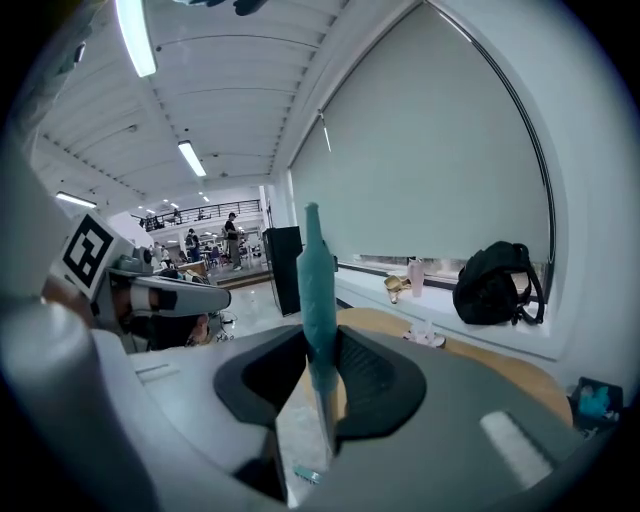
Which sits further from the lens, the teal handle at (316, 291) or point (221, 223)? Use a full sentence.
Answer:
From the camera's viewpoint, the farther of point (221, 223) and the teal handle at (316, 291) is point (221, 223).
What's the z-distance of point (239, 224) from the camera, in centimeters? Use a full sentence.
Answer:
The distance between the lens and point (239, 224) is 481.9 cm.
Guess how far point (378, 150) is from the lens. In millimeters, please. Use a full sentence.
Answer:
In camera coordinates, point (378, 150) has a depth of 1054 mm.
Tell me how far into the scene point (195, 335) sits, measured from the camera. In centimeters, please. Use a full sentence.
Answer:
Point (195, 335) appears at a camera distance of 14.6 cm.
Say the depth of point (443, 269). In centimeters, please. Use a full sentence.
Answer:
Looking through the camera, point (443, 269) is about 95.1 cm away.
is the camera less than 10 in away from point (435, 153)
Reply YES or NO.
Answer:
NO
